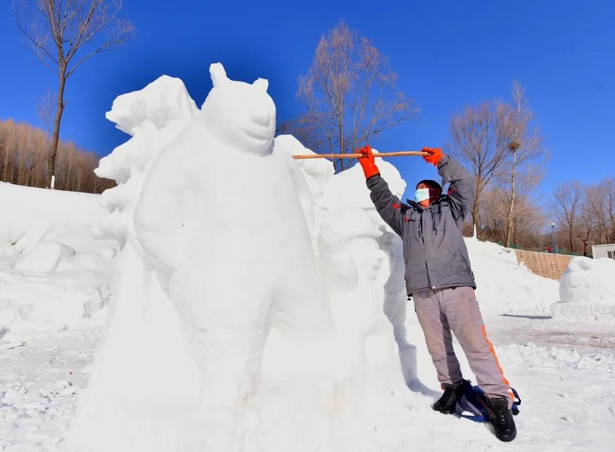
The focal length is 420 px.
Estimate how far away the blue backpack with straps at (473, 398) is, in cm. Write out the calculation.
Endpoints: (458, 401), (519, 411)
Real span ≈ 35.1 cm
Apparent span = √((519 - 458)² + (411 - 401)²) = 62 px
Distance = focal length × real span / apparent span = 420 × 35.1 / 62 = 237.8 cm
